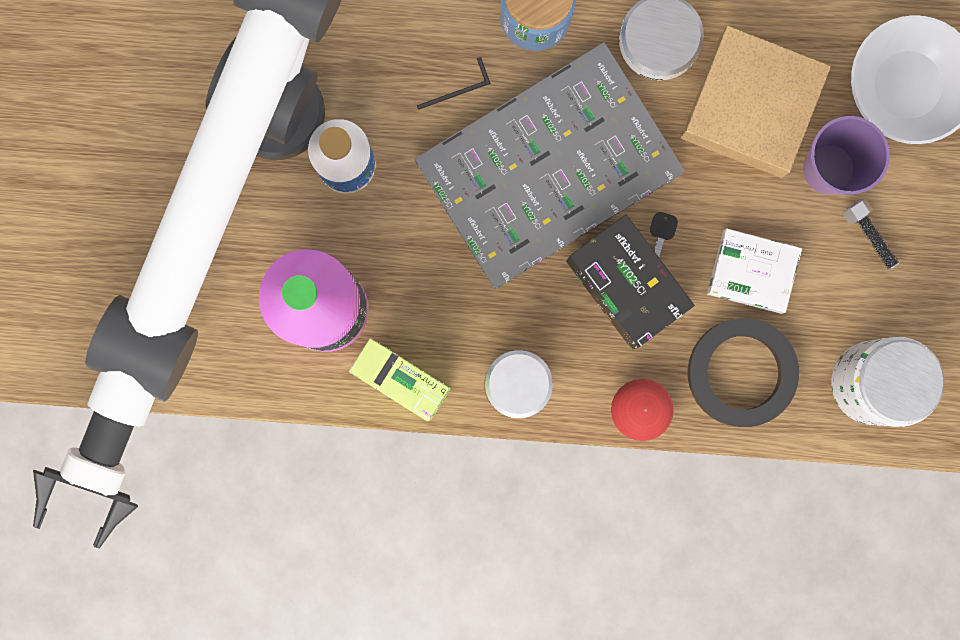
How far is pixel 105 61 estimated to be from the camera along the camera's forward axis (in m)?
1.977

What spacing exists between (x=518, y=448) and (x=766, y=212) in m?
0.976

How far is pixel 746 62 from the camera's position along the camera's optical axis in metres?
1.925

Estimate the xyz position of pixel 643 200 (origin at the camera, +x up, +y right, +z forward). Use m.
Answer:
(0.124, 0.170, 1.973)

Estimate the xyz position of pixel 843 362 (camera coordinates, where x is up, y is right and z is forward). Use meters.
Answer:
(-0.043, 0.368, 1.921)

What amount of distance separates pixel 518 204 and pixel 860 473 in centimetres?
112.2

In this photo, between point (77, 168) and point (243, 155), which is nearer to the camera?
point (243, 155)

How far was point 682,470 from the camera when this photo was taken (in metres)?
2.868

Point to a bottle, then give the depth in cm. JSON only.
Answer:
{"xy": [313, 301], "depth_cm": 165.6}

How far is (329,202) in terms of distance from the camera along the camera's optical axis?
197.2 cm

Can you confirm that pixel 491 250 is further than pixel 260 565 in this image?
No

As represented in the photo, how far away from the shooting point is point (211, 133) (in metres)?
1.764

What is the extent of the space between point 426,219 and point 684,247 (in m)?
0.269

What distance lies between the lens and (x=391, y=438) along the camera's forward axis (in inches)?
112.91

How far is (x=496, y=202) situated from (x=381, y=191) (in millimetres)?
123

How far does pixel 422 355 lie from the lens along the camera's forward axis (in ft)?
6.448

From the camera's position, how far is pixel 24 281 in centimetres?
196.7

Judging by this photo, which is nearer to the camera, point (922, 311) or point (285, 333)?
point (285, 333)

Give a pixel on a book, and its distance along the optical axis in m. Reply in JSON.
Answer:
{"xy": [549, 165], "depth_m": 1.949}
